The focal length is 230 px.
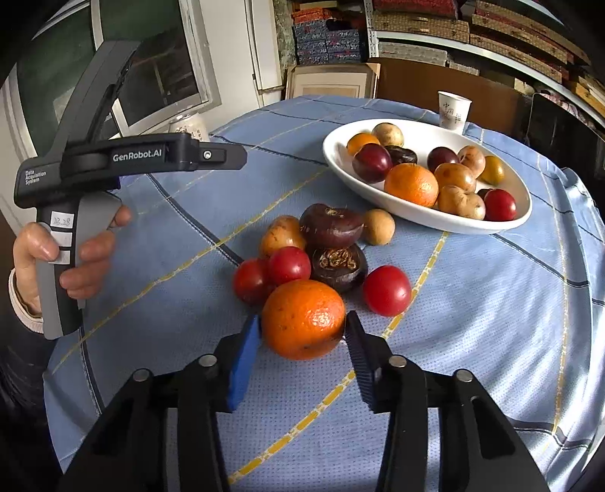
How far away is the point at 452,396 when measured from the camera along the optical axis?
5.8 cm

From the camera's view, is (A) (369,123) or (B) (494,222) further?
(A) (369,123)

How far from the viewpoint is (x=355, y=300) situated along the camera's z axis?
0.153 meters

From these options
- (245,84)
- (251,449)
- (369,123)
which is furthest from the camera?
(245,84)

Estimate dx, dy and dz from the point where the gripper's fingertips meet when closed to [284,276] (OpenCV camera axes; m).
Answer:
(-0.012, -0.026, 0.006)

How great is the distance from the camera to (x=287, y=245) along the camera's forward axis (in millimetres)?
156

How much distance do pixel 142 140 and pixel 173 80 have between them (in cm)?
146.1

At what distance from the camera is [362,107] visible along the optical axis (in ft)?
1.594

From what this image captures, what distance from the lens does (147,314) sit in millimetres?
157

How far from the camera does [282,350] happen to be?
4.35 inches

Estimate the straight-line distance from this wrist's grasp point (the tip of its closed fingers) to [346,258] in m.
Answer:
0.051

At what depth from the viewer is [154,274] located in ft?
0.618

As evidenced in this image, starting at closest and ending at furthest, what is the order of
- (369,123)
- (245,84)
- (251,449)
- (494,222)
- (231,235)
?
1. (251,449)
2. (494,222)
3. (231,235)
4. (369,123)
5. (245,84)

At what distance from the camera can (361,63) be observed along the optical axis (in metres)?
1.029

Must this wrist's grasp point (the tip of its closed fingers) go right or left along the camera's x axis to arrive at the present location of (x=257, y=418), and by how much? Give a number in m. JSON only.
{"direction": "left", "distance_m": 0.027}

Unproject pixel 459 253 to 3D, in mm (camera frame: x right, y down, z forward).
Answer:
(134, -4, 169)

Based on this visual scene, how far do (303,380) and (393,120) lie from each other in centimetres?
36.2

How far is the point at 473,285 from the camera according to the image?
0.478ft

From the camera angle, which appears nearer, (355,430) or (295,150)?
(355,430)

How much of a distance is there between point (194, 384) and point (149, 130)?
1417mm

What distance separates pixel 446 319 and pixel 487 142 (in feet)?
1.511

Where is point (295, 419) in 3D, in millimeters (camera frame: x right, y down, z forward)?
(-5, 88, 105)

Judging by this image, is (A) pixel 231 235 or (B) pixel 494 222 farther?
(A) pixel 231 235

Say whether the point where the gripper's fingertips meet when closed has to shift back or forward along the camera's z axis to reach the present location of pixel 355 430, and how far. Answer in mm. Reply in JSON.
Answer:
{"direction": "back", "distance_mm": 32}

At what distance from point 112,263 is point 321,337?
0.845ft

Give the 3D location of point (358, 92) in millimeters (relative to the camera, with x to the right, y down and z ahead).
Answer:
(314, -956, 1069)

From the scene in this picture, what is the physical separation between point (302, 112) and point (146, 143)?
0.494m
